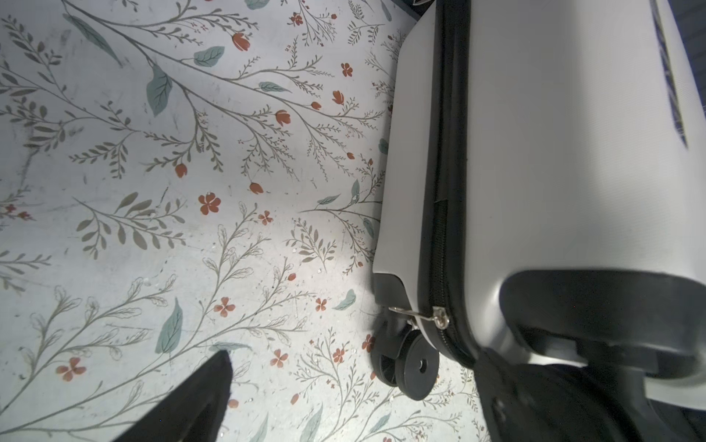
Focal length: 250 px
Is it correct to say that the luggage near column 540, row 263 sits farther from the camera than the wheel near column 417, row 361?
a: yes
b: no
Answer: b
If the box drawn around the luggage near column 540, row 263 is expanded until it covers the wheel near column 417, row 361 too, which vertical edge of the box stays where it was, the right or left one?
a: left
b: right
Answer: b
Horizontally in the camera view, the space between the luggage near column 540, row 263 and the wheel near column 417, row 361 lies on which side of the luggage near column 540, row 263, left or right?
a: right
b: left
Answer: b
If the screen darkens row by row starting at the top, which of the luggage near column 540, row 263 or the wheel near column 417, row 361 goes dark first?
a: the wheel
b: the luggage
Answer: b
To get the luggage near column 540, row 263 sharp after focusing on the wheel near column 417, row 361, would the focus have to move farther out?
a: yes
b: no
Answer: b
